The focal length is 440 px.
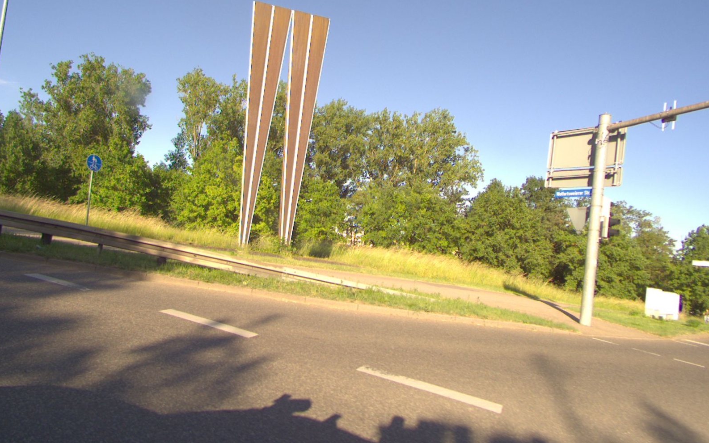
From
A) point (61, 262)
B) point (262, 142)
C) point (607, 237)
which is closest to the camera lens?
point (61, 262)

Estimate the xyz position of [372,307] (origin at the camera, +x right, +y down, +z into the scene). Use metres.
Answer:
(0.34, 1.59, 8.50)

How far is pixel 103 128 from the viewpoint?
203 feet

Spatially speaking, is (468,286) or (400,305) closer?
(400,305)

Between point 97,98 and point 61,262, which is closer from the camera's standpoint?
point 61,262

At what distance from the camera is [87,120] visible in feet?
199

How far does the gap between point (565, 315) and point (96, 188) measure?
5679cm

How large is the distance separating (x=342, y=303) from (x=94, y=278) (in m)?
4.53

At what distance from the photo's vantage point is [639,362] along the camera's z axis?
26.4ft

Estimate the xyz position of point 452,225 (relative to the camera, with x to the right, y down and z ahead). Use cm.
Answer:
(1273, 45, 5833)

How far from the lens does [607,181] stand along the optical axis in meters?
12.6

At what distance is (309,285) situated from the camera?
9.40 m

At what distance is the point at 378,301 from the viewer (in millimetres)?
8976

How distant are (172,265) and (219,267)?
1.64 m

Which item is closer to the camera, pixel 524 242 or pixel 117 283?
pixel 117 283

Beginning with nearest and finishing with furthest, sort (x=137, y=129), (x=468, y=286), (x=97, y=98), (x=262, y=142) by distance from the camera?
(x=468, y=286), (x=262, y=142), (x=97, y=98), (x=137, y=129)

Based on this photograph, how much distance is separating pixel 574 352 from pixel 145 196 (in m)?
56.5

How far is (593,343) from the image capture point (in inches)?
375

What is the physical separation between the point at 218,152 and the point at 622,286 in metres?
55.0

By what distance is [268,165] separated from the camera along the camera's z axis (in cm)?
6593

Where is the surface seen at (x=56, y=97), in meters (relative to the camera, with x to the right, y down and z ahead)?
(-45.45, -18.22, 64.90)

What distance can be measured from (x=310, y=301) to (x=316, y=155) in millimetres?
69297

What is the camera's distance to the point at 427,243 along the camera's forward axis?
56381 millimetres
